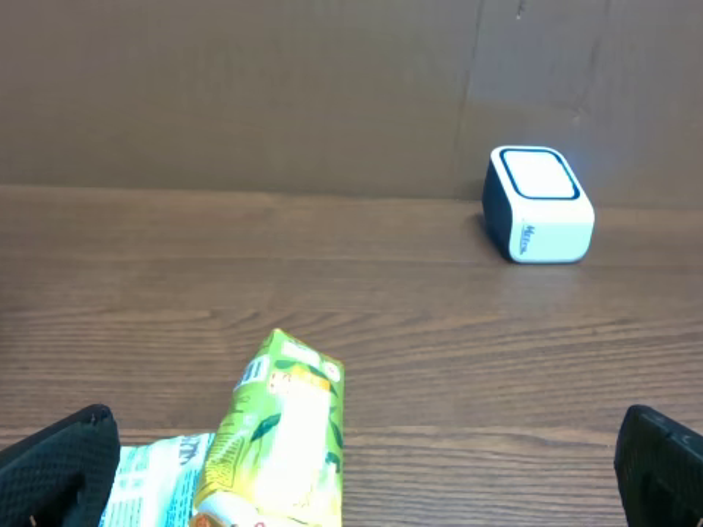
From where the camera stands, is the surface at (586, 432) or the surface at (69, 239) closer? Return JSON. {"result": "surface at (586, 432)"}
Is the surface at (51, 394) farther from the camera than the surface at (375, 88), or is it the other way around? Return JSON. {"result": "surface at (375, 88)"}
Compare the depth of the surface at (368, 442) and the surface at (612, 73). Which is farther? Return JSON. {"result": "surface at (612, 73)"}
